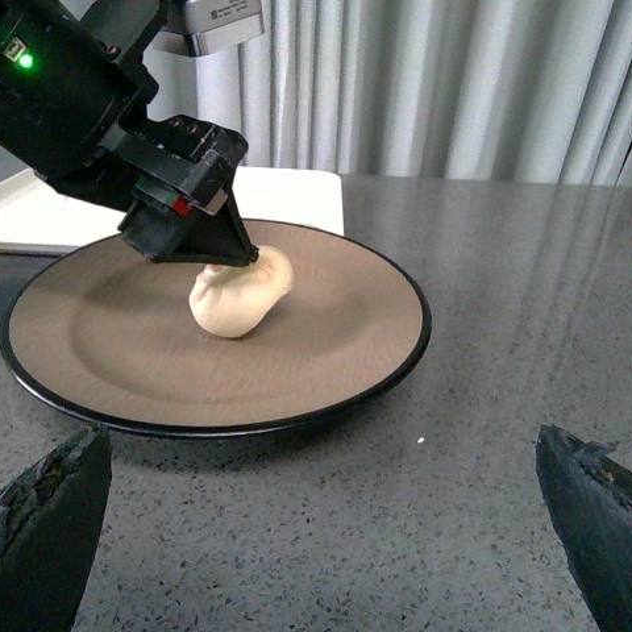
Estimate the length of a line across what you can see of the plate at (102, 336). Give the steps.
Real span ≈ 20.8 cm
Edge pixels: (3, 357), (427, 305)
Span in the image = √((427 − 3)² + (357 − 305)²) = 427 px
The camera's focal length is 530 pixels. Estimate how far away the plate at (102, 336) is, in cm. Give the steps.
Depth = focal length × real span / span in the image = 530 × 20.8 / 427 = 25.8 cm
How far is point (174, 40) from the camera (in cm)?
22.8
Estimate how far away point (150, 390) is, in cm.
25.6
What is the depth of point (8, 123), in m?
0.196
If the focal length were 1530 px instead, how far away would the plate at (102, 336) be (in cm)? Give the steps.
Depth = focal length × real span / span in the image = 1530 × 20.8 / 427 = 74.5 cm
